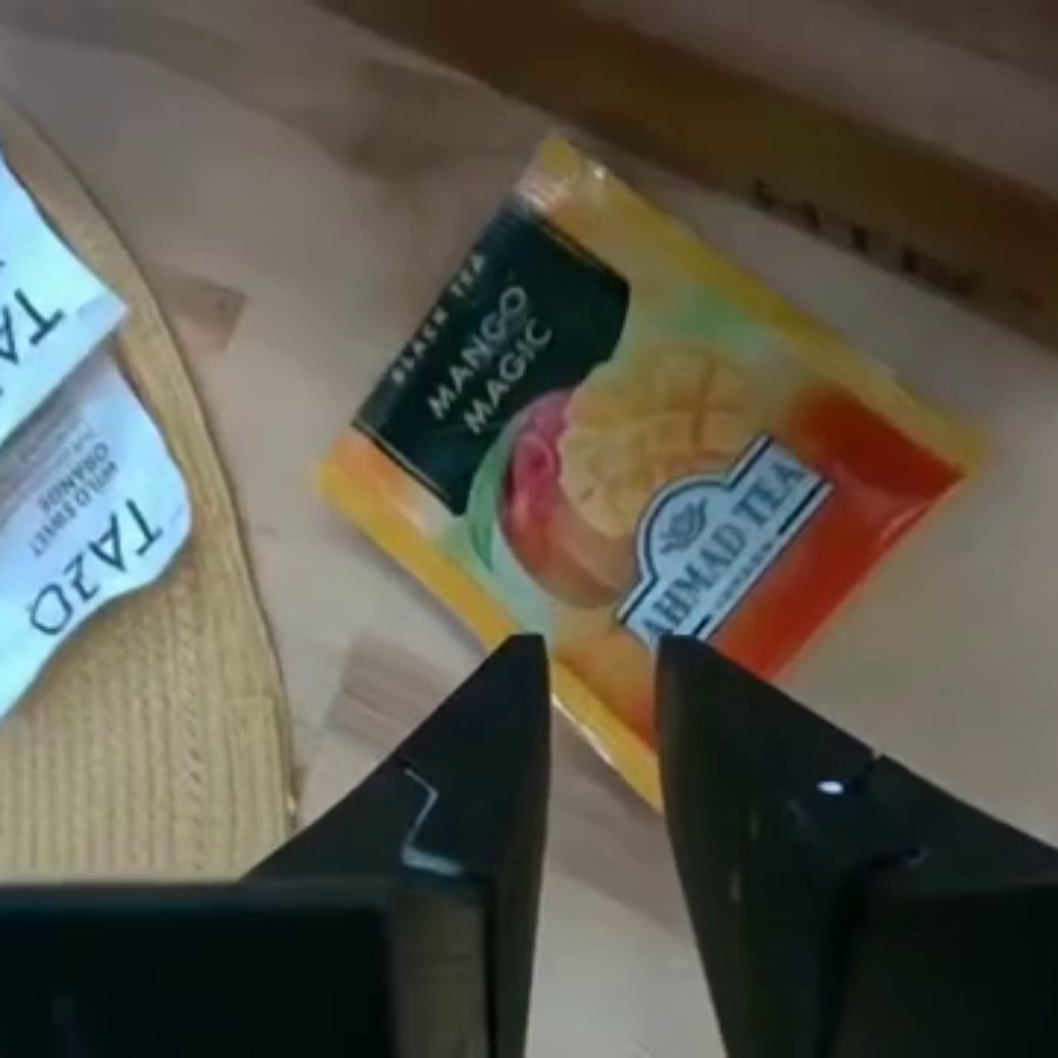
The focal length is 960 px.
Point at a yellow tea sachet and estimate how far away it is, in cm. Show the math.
Position in the image: (633, 459)
Endpoints: (451, 279), (821, 627)
Size in pixels = √((821 - 451)² + (627 - 279)²) = 508 px
True size ≈ 7.6 cm
Distance = focal length × true size / size in pixels = 960 × 7.6 / 508 = 14.4 cm
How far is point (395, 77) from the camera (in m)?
0.158
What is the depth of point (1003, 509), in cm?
12.1
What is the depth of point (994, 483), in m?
0.122
